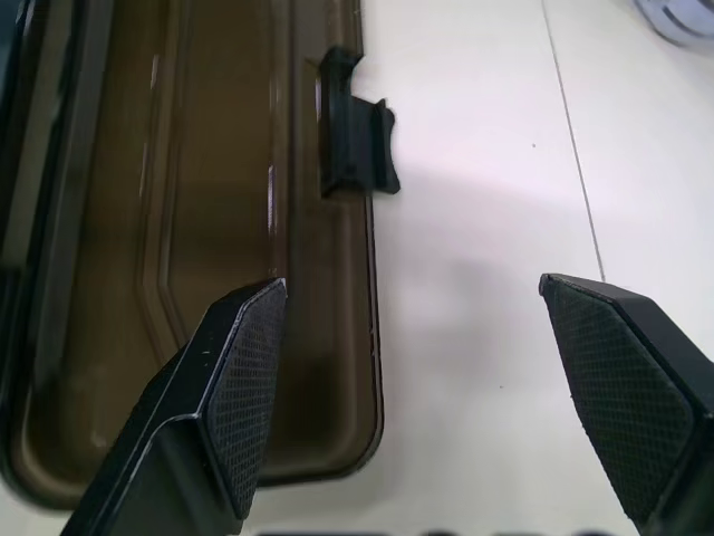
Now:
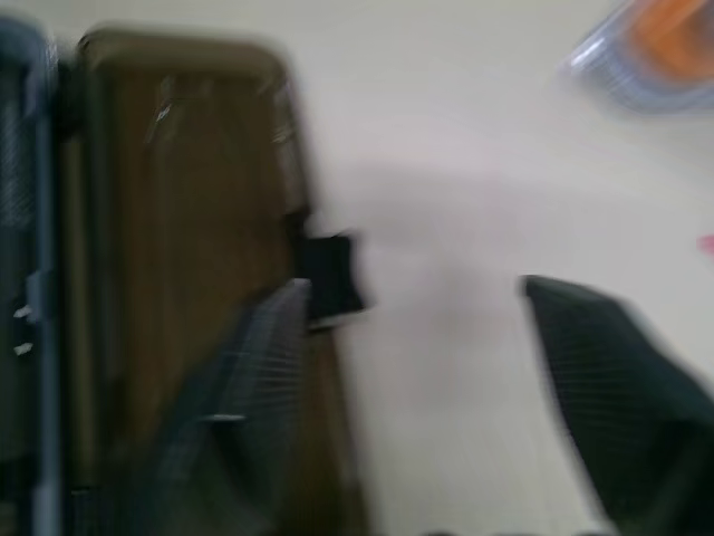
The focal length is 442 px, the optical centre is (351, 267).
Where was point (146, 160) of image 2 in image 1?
out of view
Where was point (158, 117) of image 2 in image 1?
out of view
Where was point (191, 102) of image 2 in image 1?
out of view
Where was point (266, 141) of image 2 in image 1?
out of view
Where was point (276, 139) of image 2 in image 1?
out of view
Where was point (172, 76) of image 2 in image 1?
out of view
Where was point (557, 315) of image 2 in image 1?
on the gripper
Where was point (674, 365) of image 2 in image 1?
on the gripper
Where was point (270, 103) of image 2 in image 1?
out of view
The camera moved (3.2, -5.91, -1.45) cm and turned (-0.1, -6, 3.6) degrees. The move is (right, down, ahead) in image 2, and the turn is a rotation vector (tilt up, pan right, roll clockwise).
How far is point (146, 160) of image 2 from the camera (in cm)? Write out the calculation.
Match in image 1: out of view, so can't triangulate
Depth ≈ 16.7 cm
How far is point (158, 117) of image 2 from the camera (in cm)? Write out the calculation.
Match in image 1: out of view, so can't triangulate
Depth ≈ 17.2 cm
